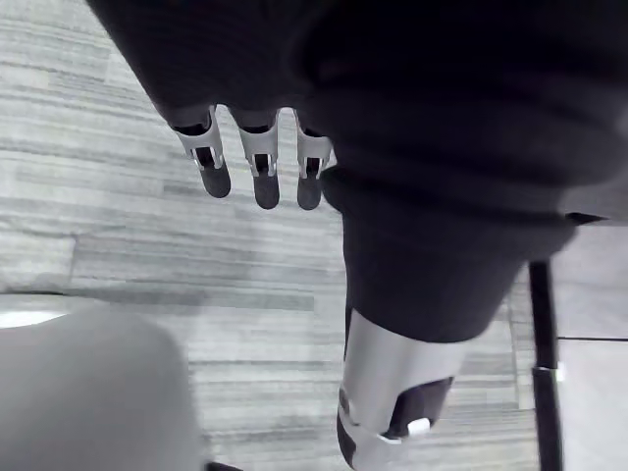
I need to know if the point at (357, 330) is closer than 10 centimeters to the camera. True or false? true
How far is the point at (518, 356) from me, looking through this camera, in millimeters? 719
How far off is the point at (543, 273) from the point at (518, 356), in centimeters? 21.1
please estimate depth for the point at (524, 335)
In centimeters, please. 71.3
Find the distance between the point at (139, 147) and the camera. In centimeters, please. 58.0
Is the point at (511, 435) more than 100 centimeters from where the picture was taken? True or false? false
